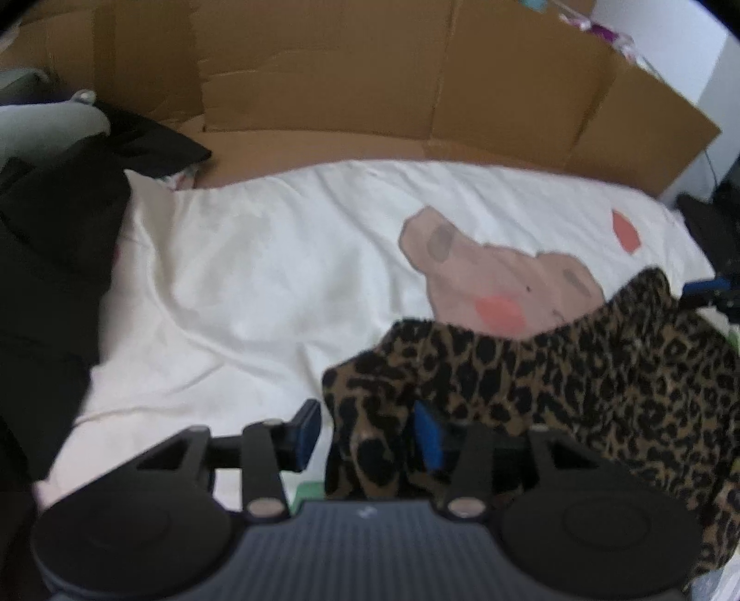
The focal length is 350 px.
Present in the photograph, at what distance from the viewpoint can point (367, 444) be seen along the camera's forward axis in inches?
4.72

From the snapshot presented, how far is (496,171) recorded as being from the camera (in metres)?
0.333

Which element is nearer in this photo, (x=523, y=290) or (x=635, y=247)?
(x=523, y=290)

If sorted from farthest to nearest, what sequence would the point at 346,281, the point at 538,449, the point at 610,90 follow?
the point at 610,90 → the point at 346,281 → the point at 538,449

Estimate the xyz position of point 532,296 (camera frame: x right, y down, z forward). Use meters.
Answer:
(0.125, -0.014, 0.242)

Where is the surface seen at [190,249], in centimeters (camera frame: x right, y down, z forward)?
(-11.3, -4.2, 19.0)

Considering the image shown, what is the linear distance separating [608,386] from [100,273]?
33.3cm

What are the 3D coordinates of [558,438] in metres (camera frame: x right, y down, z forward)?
(0.054, 0.035, 0.082)

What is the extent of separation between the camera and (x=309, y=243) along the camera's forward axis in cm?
21.9

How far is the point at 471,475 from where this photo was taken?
0.067 m

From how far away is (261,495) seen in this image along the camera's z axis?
0.061 meters

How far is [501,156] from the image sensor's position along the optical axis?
384 millimetres

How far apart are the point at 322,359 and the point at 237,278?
0.069 m

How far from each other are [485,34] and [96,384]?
0.498 meters

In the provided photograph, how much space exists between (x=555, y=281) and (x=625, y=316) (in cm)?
6.9

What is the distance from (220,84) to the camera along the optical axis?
1.002ft

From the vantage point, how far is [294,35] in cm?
27.4

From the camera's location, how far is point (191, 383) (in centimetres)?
15.0

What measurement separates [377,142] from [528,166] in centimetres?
20.2

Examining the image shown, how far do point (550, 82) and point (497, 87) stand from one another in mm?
74

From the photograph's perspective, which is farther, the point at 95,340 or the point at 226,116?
the point at 226,116

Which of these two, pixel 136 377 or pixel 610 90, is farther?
pixel 610 90

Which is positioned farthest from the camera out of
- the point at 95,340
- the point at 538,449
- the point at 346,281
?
the point at 346,281
